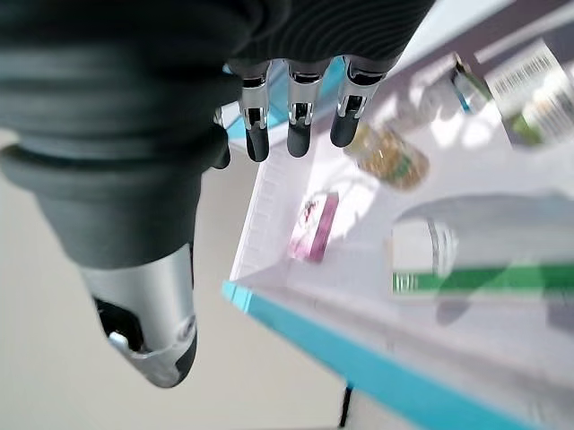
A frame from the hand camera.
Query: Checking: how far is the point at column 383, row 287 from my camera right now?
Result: 32.7 cm
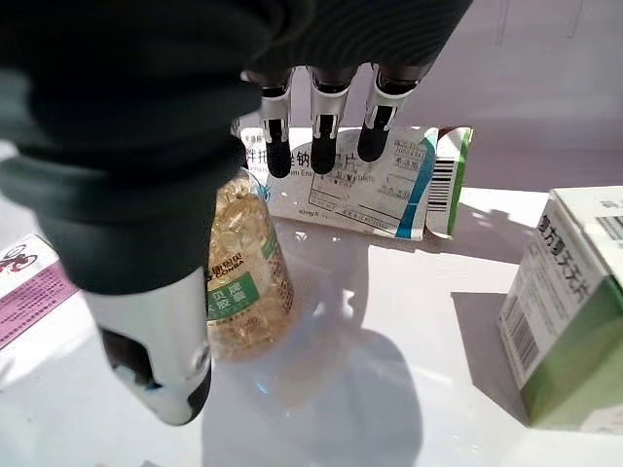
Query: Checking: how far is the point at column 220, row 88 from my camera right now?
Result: 4.9 cm
